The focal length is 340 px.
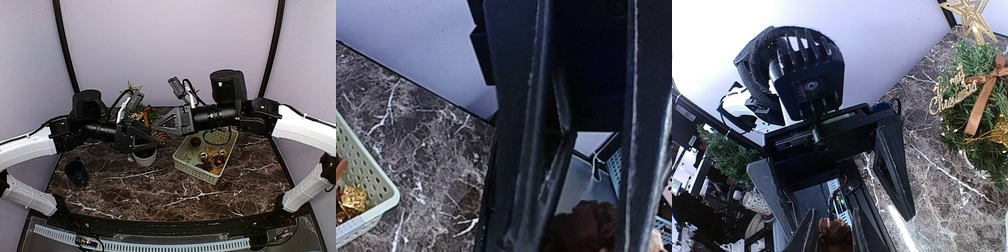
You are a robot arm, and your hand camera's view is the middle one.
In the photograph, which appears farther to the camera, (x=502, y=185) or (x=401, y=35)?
(x=401, y=35)

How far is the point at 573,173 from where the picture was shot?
0.782 metres

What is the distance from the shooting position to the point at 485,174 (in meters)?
0.619

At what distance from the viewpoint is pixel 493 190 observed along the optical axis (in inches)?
23.39

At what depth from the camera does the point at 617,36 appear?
0.104 meters

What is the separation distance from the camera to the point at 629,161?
0.064m

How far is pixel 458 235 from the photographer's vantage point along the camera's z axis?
48.6cm

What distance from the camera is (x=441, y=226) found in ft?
1.586

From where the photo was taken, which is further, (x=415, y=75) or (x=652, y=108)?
(x=415, y=75)

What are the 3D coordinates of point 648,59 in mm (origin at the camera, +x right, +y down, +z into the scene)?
(34, -16, 73)

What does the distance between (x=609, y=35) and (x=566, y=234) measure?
6.5 cm

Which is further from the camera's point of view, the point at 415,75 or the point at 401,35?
the point at 415,75

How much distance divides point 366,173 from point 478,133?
32.7 centimetres

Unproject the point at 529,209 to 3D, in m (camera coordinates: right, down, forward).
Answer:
(0.005, 0.018, 0.072)

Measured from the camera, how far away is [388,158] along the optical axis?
1.707 feet

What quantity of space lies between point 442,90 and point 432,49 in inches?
4.16

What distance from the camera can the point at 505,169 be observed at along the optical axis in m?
0.075

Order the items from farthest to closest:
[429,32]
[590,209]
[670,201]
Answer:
1. [429,32]
2. [670,201]
3. [590,209]

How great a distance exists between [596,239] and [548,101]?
3.7cm

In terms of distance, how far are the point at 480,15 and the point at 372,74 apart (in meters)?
0.587

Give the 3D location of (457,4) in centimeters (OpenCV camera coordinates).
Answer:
(-9.9, -25.6, 67.5)

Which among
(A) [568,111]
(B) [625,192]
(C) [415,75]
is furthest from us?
(C) [415,75]

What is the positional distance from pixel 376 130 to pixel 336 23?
0.354 meters
